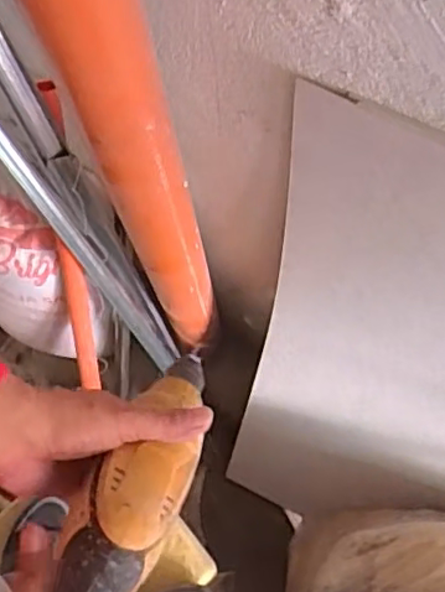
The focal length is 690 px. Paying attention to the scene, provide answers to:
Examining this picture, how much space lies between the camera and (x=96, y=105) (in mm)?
665

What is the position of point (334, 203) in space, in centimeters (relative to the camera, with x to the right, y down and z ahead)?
(14.2, -11.8, 86.8)

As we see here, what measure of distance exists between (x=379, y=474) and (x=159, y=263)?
67.8 cm

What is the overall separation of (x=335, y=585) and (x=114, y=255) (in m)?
0.68

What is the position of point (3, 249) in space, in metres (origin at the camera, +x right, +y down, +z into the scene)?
(-0.416, -0.090, 1.312)

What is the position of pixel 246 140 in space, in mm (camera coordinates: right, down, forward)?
(30, -201, 875)

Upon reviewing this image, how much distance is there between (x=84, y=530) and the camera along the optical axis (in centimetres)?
41.6

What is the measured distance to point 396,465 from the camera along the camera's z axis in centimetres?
137.7

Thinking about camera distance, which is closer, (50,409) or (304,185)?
(50,409)

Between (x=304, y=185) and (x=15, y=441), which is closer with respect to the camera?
(x=15, y=441)

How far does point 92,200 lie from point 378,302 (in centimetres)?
52.1

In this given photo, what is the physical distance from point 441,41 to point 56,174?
2.413 ft

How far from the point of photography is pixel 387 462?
54.49 inches

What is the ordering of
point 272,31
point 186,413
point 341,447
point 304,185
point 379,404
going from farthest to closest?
1. point 341,447
2. point 379,404
3. point 304,185
4. point 272,31
5. point 186,413

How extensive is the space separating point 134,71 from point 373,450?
977mm

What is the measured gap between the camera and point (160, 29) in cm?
74.2

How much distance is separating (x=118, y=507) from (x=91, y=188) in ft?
2.79

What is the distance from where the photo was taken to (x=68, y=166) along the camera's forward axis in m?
1.11

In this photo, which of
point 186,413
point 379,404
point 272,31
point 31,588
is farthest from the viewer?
point 379,404

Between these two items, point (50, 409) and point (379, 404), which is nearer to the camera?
point (50, 409)

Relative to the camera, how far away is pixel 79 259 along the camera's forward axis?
1.28m

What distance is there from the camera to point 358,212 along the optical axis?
0.85m

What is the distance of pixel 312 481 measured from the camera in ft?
5.09
